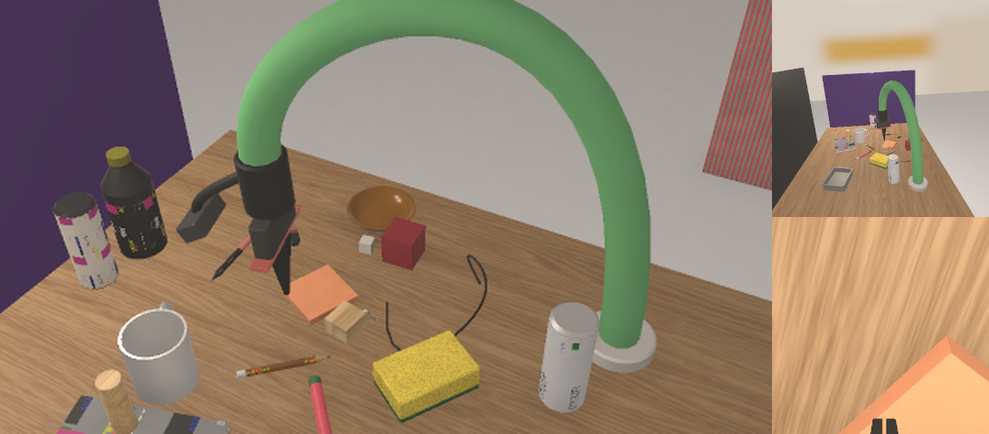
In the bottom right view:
Looking at this photo, what's the depth of the point at [899, 253]? Use metres. 0.130 m
Give an estimate of the distance between the point at [950, 348] and the point at [859, 362]. Use metres. 0.031 m
Depth to the point at [777, 394], please. Use metres. 0.156 m
What distance separates the point at [873, 328] from the camera? Use metres. 0.143 m
How far do you reckon the point at [948, 409] is from the point at [899, 253]? Use metres. 0.053 m
Give an estimate of the distance between the point at [873, 328] and the point at [777, 394]. Use metres. 0.042 m
Checking: how far is the point at [948, 409] from my camera right now? Use metres. 0.146 m
Find the depth of the point at [859, 362]. Use metres. 0.149 m
